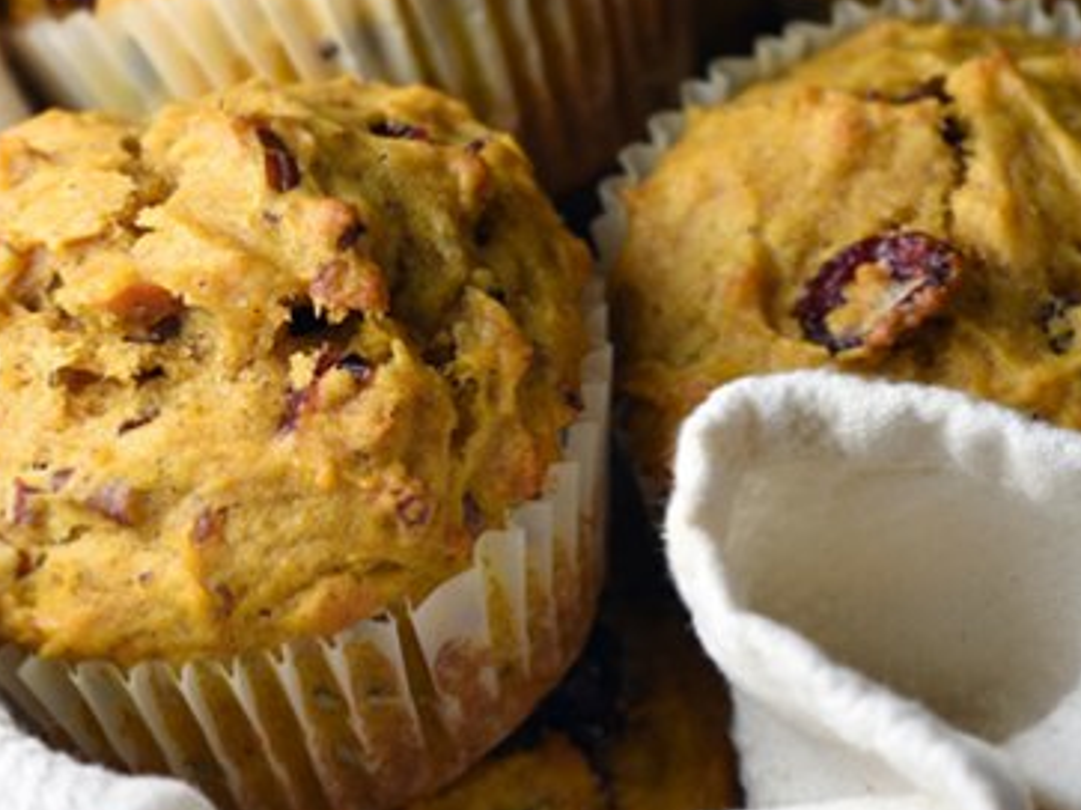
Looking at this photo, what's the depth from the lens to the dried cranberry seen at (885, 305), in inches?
13.0
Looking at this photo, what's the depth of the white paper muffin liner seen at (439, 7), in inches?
14.3
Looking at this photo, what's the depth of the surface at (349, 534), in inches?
12.2
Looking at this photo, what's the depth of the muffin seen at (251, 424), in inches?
12.3
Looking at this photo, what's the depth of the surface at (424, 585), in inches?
12.4
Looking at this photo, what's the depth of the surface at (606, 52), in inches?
15.2
